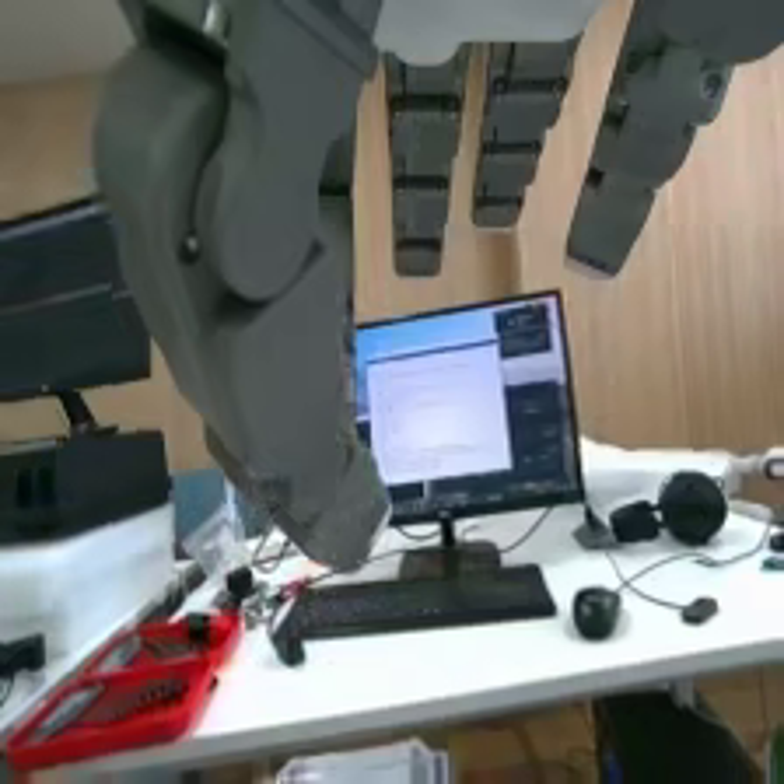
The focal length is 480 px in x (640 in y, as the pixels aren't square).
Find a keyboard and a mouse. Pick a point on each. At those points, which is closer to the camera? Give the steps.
Keyboard: pixel (519, 593), depth: about 77.3 cm
Mouse: pixel (593, 610), depth: about 65.1 cm
Depths: 65.1 < 77.3
Closer to the camera: mouse
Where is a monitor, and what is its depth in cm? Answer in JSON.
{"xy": [463, 411], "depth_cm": 97.2}
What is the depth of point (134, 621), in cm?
96.5
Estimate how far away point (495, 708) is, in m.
0.572
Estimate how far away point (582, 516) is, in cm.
116.9
